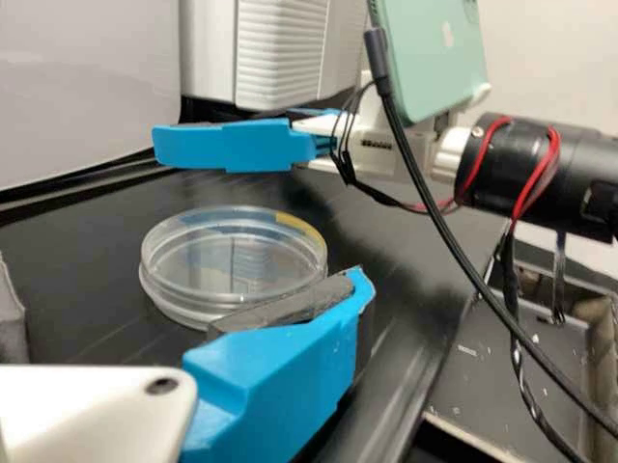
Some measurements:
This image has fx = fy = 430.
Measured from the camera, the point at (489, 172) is 24.2 cm away.
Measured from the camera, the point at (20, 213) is 28.7 cm away.
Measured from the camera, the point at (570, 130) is 23.3 cm away.
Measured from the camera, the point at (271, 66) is 48.3 cm away.
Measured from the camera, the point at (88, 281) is 22.7 cm away.
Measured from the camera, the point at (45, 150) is 32.3 cm away.
